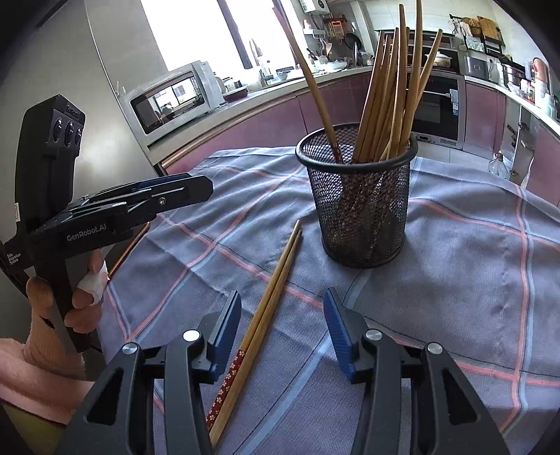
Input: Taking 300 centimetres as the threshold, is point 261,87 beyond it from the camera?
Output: no
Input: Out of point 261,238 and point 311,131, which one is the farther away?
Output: Point 311,131 is farther.
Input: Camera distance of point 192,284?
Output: About 21.6 centimetres from the camera.
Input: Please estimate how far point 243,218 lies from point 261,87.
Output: About 144.0 centimetres, straight-line.
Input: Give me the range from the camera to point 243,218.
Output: Roughly 27.1 centimetres.
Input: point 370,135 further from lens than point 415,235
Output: no
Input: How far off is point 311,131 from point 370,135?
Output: 103.3 centimetres or so.
